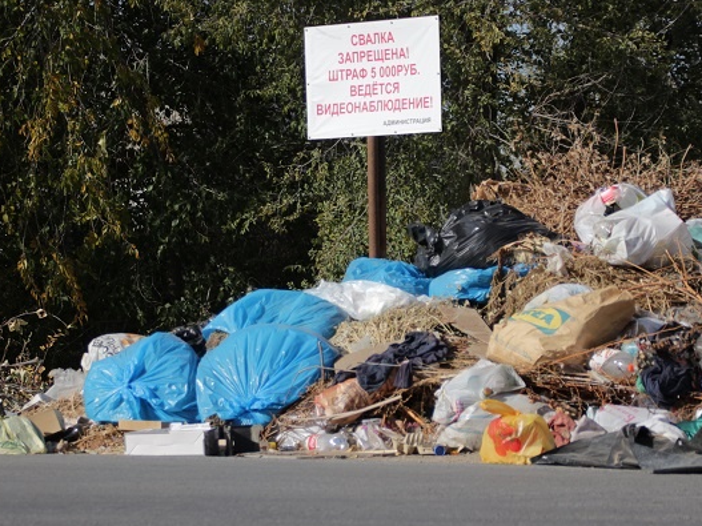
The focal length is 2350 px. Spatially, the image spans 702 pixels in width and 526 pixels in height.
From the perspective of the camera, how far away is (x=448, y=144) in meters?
24.6

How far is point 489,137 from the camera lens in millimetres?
24670

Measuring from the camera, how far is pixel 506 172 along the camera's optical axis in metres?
24.9

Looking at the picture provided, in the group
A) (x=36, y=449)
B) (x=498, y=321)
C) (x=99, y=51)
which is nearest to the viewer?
(x=36, y=449)

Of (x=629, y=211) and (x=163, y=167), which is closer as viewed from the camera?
(x=629, y=211)

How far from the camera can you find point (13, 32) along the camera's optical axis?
2327 centimetres

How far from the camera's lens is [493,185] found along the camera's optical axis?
71.0 ft

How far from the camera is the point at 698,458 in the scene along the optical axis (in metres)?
10.9

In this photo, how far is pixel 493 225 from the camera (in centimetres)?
1808

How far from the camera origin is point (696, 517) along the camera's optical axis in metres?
8.40

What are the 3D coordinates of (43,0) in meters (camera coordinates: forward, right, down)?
(22.75, -2.98, -2.54)

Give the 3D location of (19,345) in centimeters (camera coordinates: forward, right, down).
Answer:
(2654, -375, 93)

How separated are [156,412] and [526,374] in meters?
2.69

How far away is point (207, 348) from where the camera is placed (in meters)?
17.0

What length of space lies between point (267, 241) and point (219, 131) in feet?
4.80

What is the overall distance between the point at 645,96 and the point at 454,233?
310 inches

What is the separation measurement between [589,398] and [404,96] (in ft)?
18.0

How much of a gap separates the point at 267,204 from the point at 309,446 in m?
11.6

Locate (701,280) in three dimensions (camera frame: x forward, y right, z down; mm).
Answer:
(16529, 2461, 122)

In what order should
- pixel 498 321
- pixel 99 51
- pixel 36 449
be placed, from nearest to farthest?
pixel 36 449, pixel 498 321, pixel 99 51

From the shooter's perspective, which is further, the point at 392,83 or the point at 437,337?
the point at 392,83

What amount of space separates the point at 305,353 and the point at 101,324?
40.4 ft
